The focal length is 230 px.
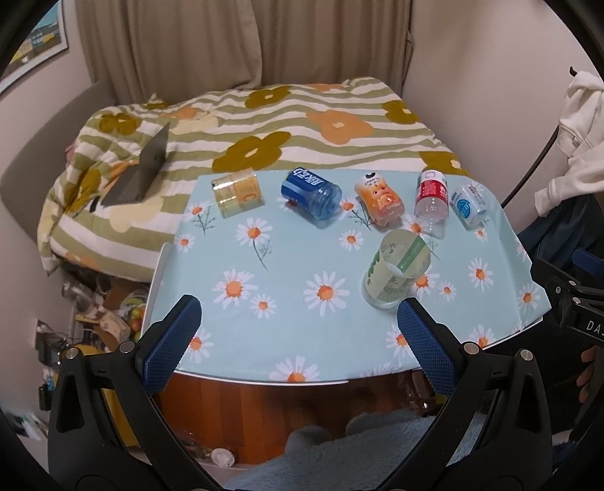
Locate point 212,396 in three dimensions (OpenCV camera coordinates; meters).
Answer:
(-0.396, 0.744, 0.795)

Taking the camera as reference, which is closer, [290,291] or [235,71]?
[290,291]

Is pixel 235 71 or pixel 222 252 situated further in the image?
pixel 235 71

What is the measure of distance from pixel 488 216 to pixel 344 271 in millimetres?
382

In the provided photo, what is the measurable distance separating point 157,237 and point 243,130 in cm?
58.9

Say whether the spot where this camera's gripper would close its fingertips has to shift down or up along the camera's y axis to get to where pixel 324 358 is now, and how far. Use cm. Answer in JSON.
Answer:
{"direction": "down", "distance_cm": 12.9}

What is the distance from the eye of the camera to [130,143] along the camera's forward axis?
872 millimetres

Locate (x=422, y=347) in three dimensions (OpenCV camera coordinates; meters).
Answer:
(0.052, 0.050, 0.080)

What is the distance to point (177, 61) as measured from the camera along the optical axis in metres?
1.070

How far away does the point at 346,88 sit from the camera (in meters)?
1.243

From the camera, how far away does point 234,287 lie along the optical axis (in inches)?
12.96

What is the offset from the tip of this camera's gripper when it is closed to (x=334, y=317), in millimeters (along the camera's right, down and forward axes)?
(47, 83, 170)

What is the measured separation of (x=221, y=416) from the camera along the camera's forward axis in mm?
741

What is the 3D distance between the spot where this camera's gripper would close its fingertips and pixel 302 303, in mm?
196

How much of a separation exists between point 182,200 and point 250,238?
0.457 metres

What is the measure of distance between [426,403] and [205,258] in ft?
3.569

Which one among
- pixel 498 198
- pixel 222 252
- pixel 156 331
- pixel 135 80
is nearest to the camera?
pixel 156 331

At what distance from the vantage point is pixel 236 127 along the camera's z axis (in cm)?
96.3

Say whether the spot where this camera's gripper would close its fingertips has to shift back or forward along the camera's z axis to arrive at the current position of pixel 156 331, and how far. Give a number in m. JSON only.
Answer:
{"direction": "back", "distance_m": 0.058}

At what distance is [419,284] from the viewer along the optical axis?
32.5 cm

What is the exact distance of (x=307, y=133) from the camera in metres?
0.844

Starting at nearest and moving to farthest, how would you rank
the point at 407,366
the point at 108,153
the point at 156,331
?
the point at 156,331, the point at 407,366, the point at 108,153

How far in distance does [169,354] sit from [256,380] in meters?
0.222

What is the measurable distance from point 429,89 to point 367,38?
57.3 cm

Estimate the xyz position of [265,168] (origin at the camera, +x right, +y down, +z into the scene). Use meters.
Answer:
(-0.113, -0.204, 0.737)

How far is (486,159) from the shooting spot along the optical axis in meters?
0.726

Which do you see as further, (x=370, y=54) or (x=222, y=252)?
(x=370, y=54)
